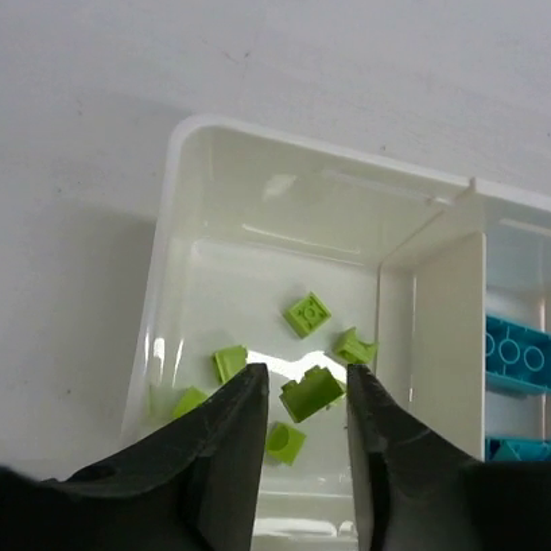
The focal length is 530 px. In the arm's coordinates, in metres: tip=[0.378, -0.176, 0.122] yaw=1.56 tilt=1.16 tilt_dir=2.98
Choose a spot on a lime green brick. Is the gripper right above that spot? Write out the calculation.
Lime green brick: pixel (191, 394)
Where the gripper would land: (310, 376)
Offset right in the picture ≈ -0.026 m
Offset up in the picture ≈ 0.004 m
Picture right, in the arm's axes = (cos(yaw), sin(yaw)) = (cos(1.56), sin(1.56)) = (0.011, 1.000)
Picture up, in the arm's axes = (-sin(yaw), cos(yaw)) = (-1.000, 0.011)
Move = offset right × picture right + offset up × picture up = -0.026 × (0.011, 1.000) + 0.004 × (-1.000, 0.011) = (-0.004, -0.026) m
Target = tip + move = (0.378, -0.176) + (-0.004, -0.026) = (0.374, -0.202) m
Distance to move = √((-0.004)² + (-0.026)²) = 0.026 m
Lined up (within 0.02 m)? 0.026 ≥ 0.02, so no
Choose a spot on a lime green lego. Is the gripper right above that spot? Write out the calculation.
Lime green lego: pixel (309, 313)
Where the gripper would land: (310, 376)
Offset right in the picture ≈ 0.029 m
Offset up in the picture ≈ 0.045 m
Picture right, in the arm's axes = (cos(yaw), sin(yaw)) = (cos(1.56), sin(1.56)) = (0.011, 1.000)
Picture up, in the arm's axes = (-sin(yaw), cos(yaw)) = (-1.000, 0.011)
Move = offset right × picture right + offset up × picture up = 0.029 × (0.011, 1.000) + 0.045 × (-1.000, 0.011) = (-0.045, 0.029) m
Target = tip + move = (0.378, -0.176) + (-0.045, 0.029) = (0.333, -0.147) m
Distance to move = √((-0.045)² + 0.029²) = 0.054 m
Lined up (within 0.02 m)? 0.054 ≥ 0.02, so no
